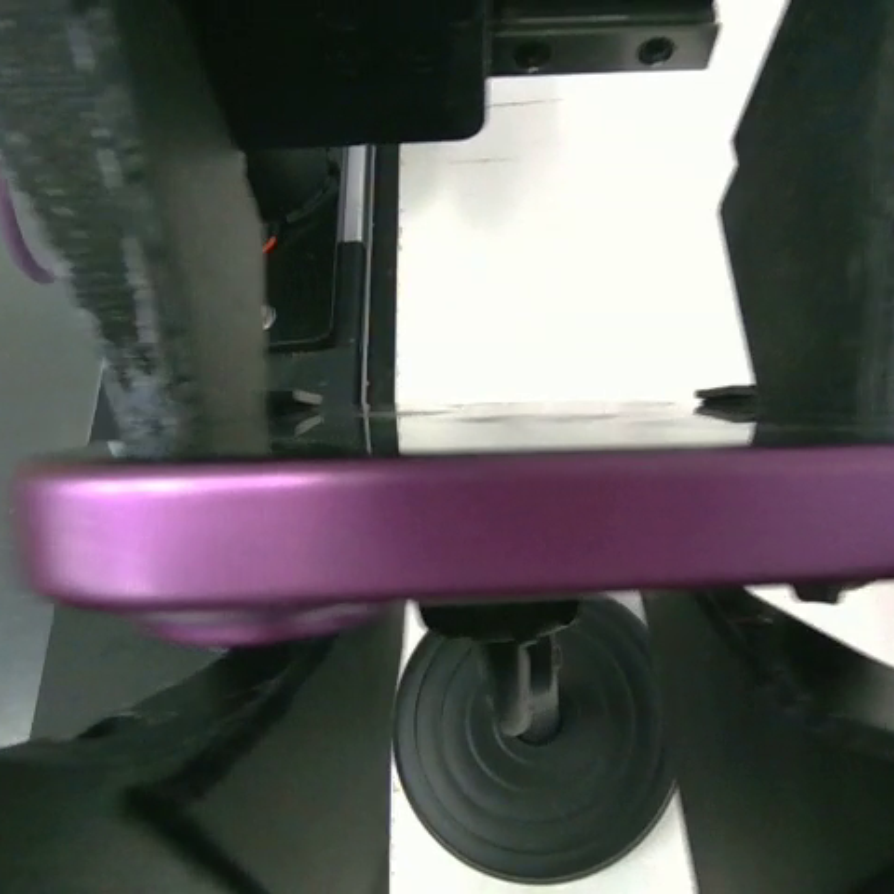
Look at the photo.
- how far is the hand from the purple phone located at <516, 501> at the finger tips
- 82 millimetres
